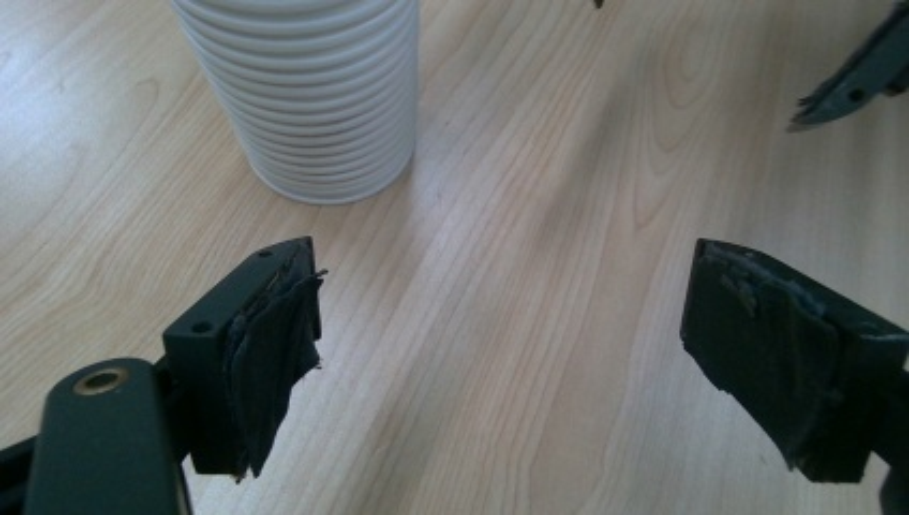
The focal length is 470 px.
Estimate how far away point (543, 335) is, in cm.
17.2
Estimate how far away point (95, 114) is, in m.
0.198
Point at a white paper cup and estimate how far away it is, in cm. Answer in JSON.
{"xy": [307, 61], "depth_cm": 12.4}
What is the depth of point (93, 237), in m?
0.174
